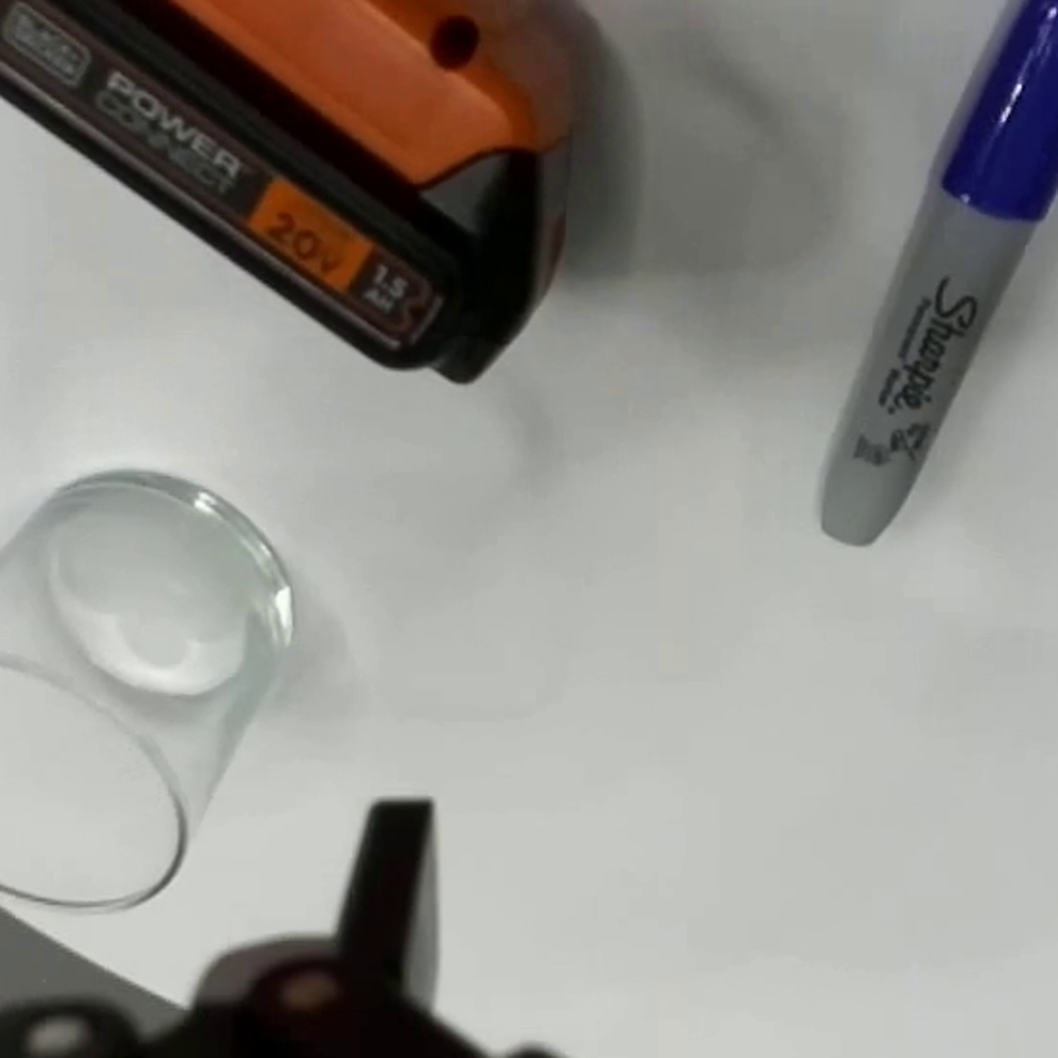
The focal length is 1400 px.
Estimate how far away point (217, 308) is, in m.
0.342
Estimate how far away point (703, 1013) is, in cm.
47.6
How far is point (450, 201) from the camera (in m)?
0.244
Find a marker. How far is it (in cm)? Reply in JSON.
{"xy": [1041, 73], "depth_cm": 26.3}
